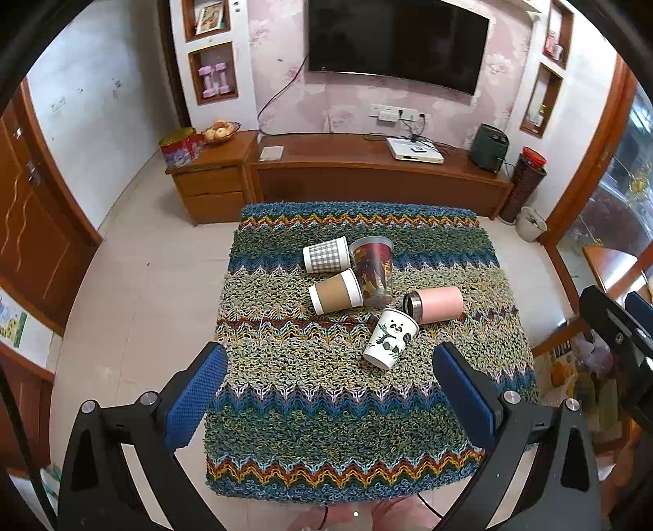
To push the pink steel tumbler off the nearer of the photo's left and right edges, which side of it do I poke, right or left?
Left.
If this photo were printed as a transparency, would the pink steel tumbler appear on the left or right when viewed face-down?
Left.
